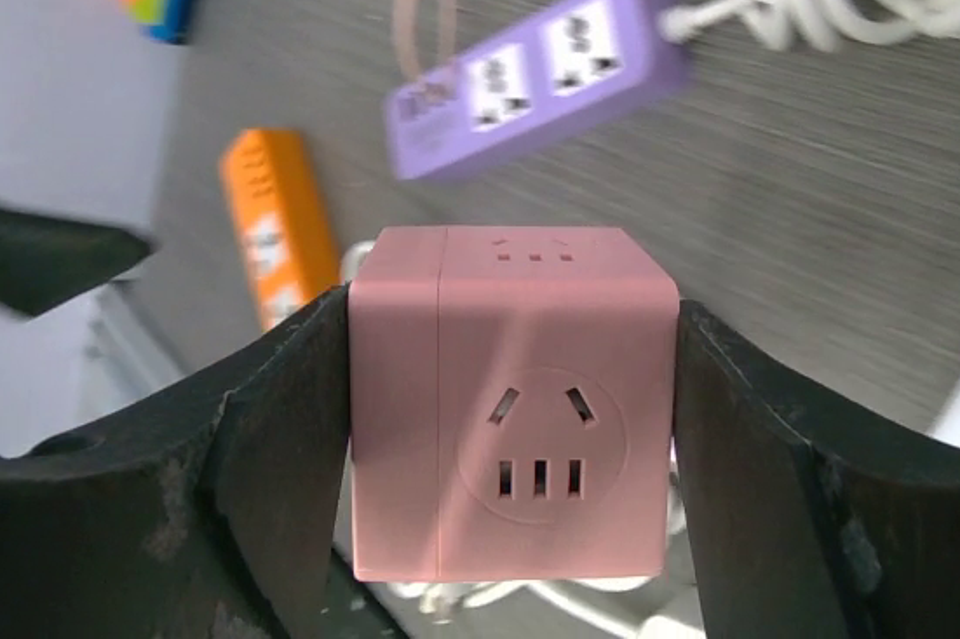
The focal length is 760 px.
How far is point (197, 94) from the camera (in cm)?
60.7
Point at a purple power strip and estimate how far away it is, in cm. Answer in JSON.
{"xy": [535, 72], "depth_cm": 33.3}
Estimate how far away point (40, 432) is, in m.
0.738
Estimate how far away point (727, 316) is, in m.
0.304
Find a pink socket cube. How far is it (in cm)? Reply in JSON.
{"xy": [509, 403], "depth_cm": 13.3}
